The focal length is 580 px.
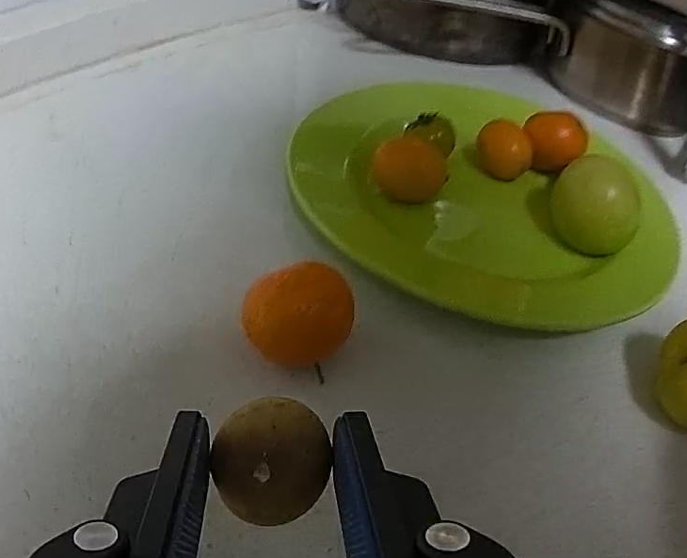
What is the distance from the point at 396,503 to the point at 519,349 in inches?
6.26

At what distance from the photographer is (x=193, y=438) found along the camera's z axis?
0.105 m

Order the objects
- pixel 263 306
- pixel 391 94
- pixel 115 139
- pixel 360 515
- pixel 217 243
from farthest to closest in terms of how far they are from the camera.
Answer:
pixel 391 94 → pixel 115 139 → pixel 217 243 → pixel 263 306 → pixel 360 515

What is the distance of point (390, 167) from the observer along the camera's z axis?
0.280m

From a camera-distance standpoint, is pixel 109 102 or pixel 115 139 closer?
pixel 115 139

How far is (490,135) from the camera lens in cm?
31.2

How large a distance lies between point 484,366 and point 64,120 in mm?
300

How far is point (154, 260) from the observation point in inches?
9.95

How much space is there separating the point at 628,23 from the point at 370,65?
0.209m

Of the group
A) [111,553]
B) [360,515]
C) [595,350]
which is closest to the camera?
[111,553]

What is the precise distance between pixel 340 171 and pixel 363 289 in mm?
75

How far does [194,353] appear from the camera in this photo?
0.217 m

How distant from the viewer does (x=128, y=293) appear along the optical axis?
236 mm

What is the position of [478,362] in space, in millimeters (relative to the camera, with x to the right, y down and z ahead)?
(55, 33, 228)

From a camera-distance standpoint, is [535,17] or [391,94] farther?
[535,17]

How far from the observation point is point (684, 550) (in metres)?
0.170

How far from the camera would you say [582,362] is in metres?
0.233

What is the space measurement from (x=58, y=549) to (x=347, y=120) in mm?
298

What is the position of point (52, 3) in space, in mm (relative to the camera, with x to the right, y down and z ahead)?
(-218, -215, 369)

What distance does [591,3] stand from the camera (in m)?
0.387

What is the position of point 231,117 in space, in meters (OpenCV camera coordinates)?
(-0.071, -0.105, 0.358)

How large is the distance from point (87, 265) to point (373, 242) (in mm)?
130

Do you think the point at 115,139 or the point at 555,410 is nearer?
the point at 555,410
